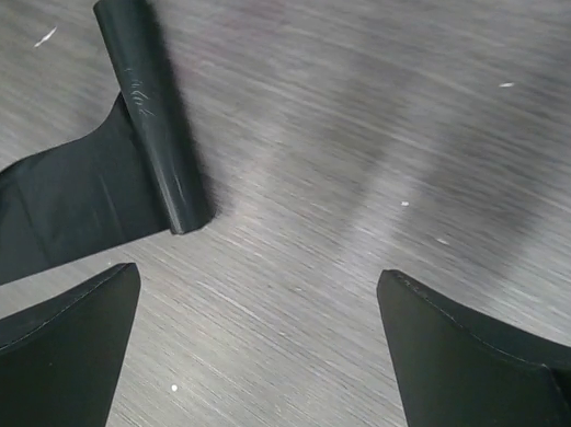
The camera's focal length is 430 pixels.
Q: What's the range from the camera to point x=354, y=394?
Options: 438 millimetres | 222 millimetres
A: 222 millimetres
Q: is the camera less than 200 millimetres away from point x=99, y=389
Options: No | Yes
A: Yes
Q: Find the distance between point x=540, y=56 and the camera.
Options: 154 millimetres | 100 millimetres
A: 154 millimetres
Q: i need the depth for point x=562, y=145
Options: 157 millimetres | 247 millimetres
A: 157 millimetres
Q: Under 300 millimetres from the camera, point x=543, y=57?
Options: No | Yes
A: Yes
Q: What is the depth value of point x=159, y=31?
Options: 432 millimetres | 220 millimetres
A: 220 millimetres
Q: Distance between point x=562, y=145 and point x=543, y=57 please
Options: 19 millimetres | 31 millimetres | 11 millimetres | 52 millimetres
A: 31 millimetres
